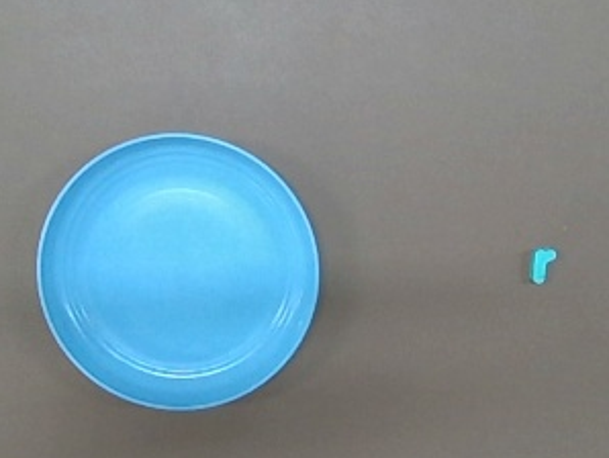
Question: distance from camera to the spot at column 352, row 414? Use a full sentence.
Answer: The estimated depth of the spot at column 352, row 414 from the camera is 59.7 cm.

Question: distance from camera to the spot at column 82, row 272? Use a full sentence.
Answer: The estimated depth of the spot at column 82, row 272 from the camera is 55.8 cm.

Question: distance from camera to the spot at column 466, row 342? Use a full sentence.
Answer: The estimated depth of the spot at column 466, row 342 from the camera is 59.6 cm.

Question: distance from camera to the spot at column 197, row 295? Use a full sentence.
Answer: The estimated depth of the spot at column 197, row 295 from the camera is 57.0 cm.

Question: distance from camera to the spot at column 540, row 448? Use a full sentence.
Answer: The estimated depth of the spot at column 540, row 448 from the camera is 61.1 cm.

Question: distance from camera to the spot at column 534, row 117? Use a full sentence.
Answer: The estimated depth of the spot at column 534, row 117 from the camera is 57.9 cm.

